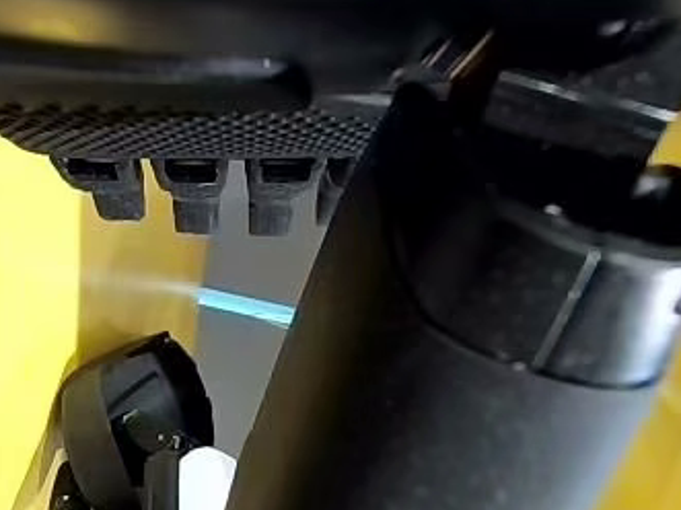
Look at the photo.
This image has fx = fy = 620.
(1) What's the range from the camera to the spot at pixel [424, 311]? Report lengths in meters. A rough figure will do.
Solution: About 0.06 m.
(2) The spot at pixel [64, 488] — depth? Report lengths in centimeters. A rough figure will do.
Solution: About 40 cm.
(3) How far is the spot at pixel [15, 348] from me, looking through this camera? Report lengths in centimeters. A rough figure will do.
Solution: About 34 cm.
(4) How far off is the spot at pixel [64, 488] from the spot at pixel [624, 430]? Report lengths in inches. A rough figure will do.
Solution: About 17 in.
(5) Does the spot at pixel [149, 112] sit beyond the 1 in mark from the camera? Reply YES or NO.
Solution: YES.
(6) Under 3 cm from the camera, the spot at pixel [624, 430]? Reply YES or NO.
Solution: NO.
